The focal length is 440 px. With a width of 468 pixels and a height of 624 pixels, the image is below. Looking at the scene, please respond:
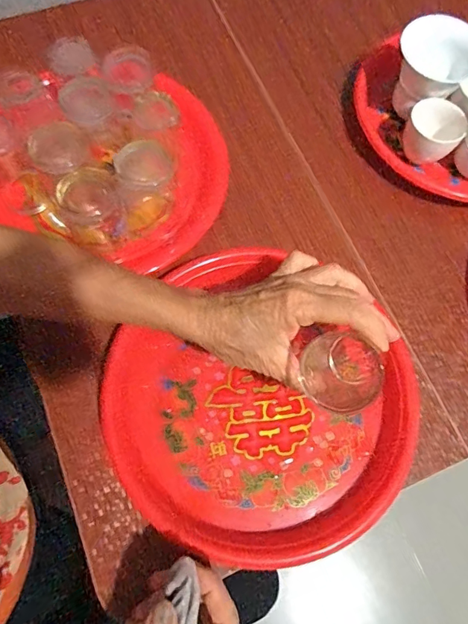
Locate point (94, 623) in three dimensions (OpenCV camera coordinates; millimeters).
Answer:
(-155, 346, 491)

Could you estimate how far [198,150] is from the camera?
0.425 metres

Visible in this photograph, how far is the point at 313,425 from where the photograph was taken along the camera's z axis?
38.2cm

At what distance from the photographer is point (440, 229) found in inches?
18.20

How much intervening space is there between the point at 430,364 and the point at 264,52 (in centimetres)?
54.3

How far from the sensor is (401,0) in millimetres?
661

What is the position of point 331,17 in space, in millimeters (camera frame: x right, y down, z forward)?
(147, -445, 668)

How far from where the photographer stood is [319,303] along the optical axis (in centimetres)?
29.4

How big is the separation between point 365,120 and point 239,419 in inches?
13.76

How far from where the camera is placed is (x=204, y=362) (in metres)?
0.396

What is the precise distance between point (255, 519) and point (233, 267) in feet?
0.707

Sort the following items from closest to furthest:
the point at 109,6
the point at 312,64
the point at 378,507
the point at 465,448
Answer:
the point at 378,507, the point at 465,448, the point at 109,6, the point at 312,64

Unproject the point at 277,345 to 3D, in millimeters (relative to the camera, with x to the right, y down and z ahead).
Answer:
(30, 23, 309)

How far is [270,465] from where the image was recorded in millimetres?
372

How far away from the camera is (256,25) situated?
651 mm

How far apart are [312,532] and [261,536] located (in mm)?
40

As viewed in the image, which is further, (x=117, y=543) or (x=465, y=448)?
(x=465, y=448)

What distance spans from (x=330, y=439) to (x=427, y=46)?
15.72 inches

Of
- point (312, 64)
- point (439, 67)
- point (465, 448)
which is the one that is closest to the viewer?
point (465, 448)

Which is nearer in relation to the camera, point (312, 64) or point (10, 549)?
point (10, 549)

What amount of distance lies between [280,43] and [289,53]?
0.023 meters

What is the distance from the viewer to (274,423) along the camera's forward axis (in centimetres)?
38.2

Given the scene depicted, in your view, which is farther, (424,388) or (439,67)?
(439,67)
